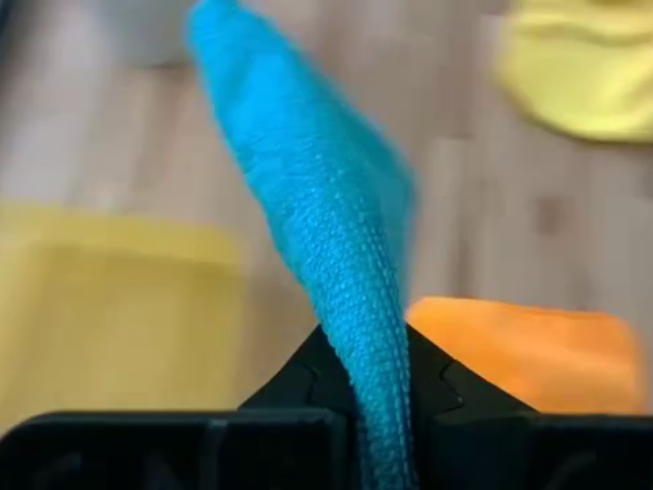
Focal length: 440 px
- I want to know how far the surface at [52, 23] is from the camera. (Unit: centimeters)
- 37.2 centimeters
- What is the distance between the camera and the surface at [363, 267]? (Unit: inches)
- 3.5 inches
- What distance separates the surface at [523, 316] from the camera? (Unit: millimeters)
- 347 millimeters
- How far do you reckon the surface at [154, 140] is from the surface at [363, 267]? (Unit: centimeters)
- 31.8 centimeters
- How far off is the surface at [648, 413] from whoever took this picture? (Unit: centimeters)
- 34.9 centimeters
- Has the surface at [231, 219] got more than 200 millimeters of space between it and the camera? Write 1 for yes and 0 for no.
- 1
